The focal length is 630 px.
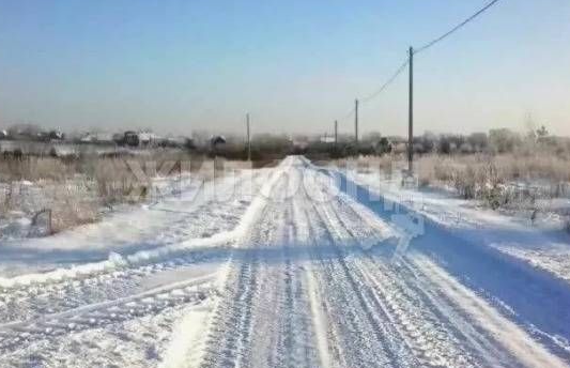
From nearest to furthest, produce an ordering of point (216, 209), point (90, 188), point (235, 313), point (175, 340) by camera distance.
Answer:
point (175, 340) → point (235, 313) → point (216, 209) → point (90, 188)

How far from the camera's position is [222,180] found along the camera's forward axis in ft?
105

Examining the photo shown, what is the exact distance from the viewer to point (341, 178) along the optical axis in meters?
35.4

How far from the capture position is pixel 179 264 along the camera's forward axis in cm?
908

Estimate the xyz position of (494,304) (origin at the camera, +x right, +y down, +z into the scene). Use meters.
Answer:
(2.33, 1.34, 7.00)

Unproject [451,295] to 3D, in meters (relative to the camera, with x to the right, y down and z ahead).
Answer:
(1.96, 1.31, 7.39)

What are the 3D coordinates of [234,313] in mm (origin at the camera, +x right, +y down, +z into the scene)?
(-523, 1352, 6507)

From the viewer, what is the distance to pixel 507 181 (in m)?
28.4

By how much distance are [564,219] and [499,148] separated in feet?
173

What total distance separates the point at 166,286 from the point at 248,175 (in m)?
29.4

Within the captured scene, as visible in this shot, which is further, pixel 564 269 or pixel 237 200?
pixel 237 200

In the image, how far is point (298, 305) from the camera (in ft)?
22.6

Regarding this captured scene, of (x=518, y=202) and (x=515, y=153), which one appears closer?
(x=518, y=202)

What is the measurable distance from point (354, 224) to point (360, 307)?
723cm

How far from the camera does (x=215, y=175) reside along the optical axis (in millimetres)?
34817

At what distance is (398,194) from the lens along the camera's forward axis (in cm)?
2309

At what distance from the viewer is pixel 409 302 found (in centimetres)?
702

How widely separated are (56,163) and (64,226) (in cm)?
1985

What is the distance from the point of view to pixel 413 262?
9.51 metres

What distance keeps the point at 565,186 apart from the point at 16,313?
76.7 ft

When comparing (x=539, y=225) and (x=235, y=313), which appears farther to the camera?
(x=539, y=225)

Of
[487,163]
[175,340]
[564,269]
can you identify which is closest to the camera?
[175,340]

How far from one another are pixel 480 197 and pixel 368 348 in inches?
613
